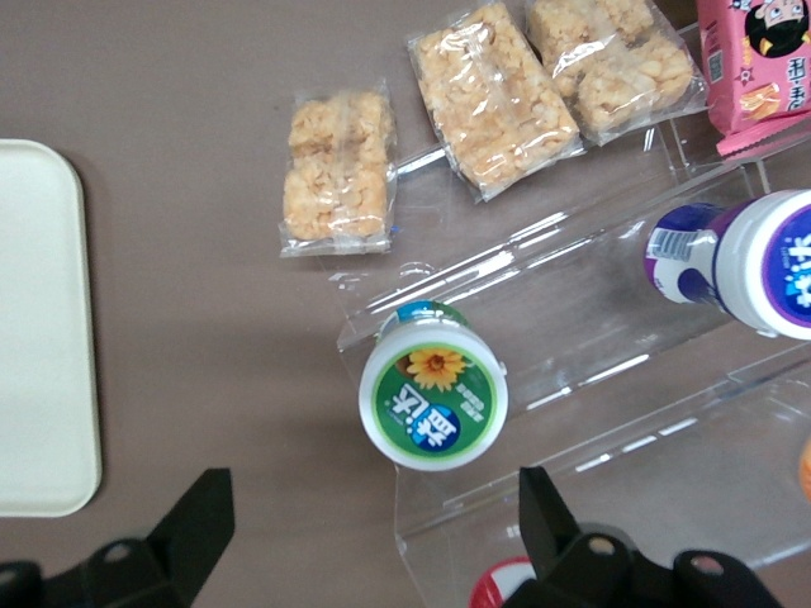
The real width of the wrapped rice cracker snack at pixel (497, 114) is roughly 7.1 cm.
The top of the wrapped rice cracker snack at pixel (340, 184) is 6.0 cm above the table.
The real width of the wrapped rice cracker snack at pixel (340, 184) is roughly 6.3 cm.
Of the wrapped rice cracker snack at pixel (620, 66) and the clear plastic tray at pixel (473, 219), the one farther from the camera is the clear plastic tray.
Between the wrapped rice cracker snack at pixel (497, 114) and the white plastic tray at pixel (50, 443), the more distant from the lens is the white plastic tray.
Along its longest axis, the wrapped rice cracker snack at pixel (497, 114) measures 10.7 cm.
